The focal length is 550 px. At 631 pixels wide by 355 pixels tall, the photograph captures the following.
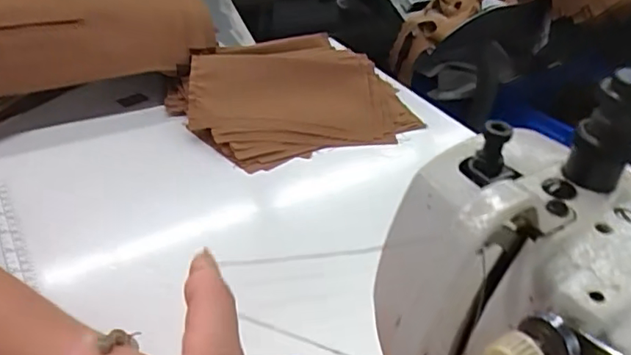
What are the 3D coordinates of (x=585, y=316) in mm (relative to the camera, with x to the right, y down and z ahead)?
(73, 38, 152)

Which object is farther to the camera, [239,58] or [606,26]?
[606,26]

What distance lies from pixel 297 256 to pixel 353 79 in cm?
21.5

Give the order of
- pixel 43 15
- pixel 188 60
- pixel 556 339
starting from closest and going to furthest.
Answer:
pixel 556 339, pixel 43 15, pixel 188 60

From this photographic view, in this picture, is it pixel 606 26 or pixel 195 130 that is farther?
pixel 606 26

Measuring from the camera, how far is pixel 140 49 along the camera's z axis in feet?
1.95

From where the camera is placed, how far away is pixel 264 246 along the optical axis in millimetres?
619

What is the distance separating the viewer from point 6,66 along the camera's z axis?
1.782 ft

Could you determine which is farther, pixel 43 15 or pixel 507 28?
pixel 507 28

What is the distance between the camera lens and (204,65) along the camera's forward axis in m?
0.62

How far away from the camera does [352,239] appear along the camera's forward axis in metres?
0.64

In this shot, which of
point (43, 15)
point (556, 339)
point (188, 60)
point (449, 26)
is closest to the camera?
point (556, 339)

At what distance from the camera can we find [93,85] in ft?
1.94

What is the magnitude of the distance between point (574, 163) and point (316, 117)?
0.42 m

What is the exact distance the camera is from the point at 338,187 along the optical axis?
604mm

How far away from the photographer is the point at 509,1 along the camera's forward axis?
1.06m

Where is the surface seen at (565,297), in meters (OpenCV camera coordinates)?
(0.069, 0.033, 0.156)

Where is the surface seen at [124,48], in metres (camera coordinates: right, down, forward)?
(-0.208, -0.141, 0.598)

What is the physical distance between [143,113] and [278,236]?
20.4 centimetres

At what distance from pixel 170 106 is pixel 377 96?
0.24 m

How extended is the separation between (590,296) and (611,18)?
1.17m

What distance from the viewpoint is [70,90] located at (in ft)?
1.92

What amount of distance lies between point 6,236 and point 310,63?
36.4 centimetres
